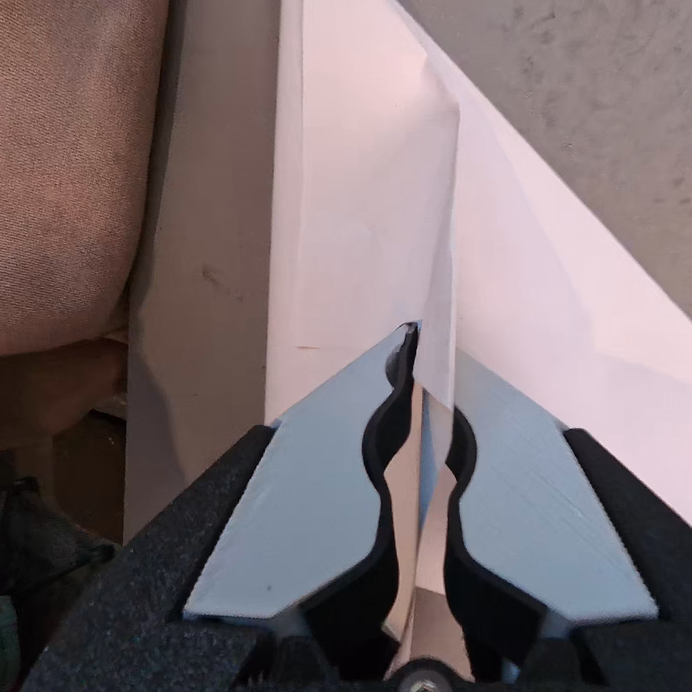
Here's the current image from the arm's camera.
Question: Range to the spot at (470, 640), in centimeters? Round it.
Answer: 16 centimeters

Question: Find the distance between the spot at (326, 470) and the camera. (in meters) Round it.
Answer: 0.09 meters

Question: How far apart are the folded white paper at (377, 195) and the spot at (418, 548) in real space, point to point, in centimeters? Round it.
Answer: 12 centimeters

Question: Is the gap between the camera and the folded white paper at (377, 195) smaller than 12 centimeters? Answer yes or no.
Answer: No

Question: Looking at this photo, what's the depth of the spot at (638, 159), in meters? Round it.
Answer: 0.12 meters

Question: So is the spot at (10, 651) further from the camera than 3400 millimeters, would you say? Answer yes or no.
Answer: No

